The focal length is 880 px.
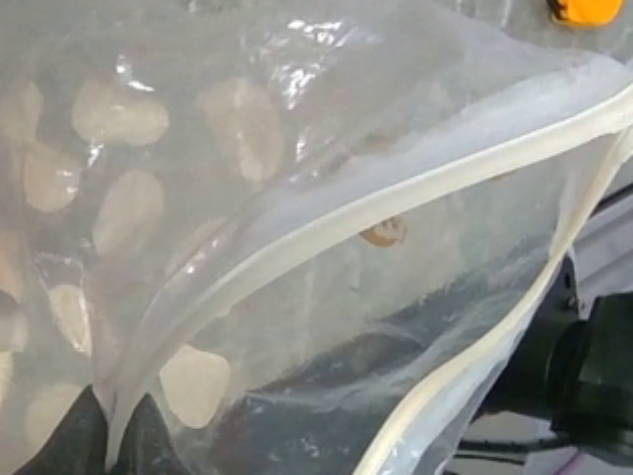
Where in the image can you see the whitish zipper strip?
(437, 184)

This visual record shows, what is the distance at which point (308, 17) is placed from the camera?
0.458 metres

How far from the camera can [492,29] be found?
1.860 feet

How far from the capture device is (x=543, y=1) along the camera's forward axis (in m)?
0.606

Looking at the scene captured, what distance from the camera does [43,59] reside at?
1.182 ft

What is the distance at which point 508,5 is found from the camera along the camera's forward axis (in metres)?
0.581

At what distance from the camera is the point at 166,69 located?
15.84 inches

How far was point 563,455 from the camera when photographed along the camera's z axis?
64.7cm

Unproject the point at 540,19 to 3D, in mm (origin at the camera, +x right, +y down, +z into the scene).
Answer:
(139, -139, 605)

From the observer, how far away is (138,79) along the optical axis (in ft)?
1.287

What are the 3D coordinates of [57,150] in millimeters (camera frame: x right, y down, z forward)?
(-110, -37, 360)
